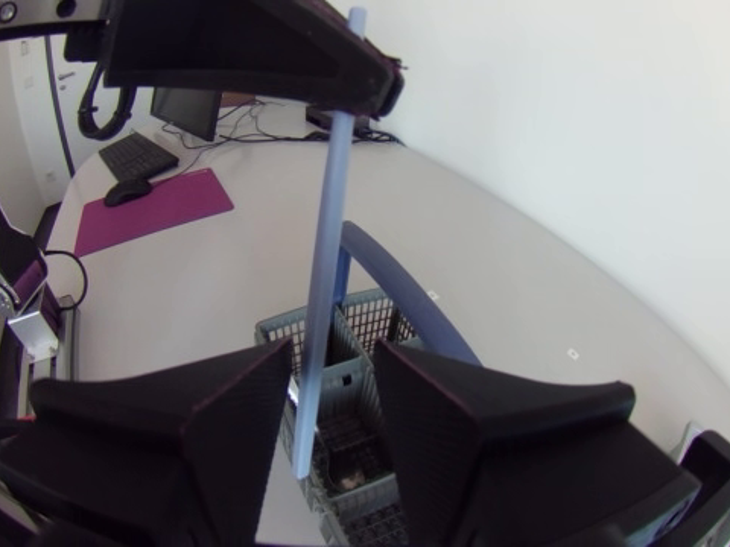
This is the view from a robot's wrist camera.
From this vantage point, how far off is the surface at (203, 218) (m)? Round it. 0.62
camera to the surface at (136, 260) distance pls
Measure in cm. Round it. 50
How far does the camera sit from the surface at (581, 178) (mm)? 584
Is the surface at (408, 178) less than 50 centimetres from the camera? No
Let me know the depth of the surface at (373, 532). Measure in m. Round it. 0.24
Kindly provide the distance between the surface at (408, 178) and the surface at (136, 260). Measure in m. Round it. 0.63
